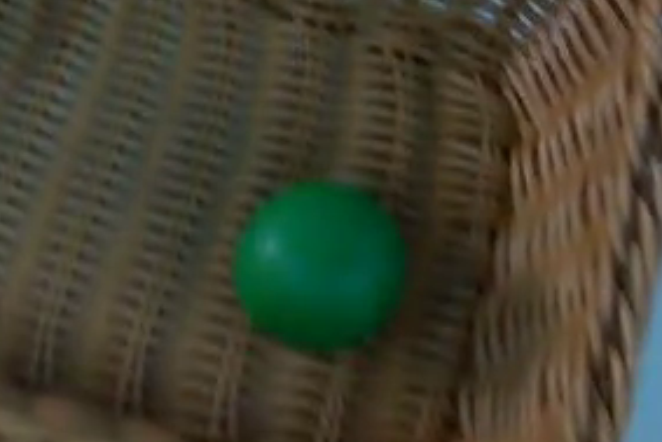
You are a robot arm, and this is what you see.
In image terms, the vertical direction the green ball must move to reach the basket at (x=214, y=3) is up.
The photo shows the basket at (x=214, y=3), relative to the green ball, on the left.
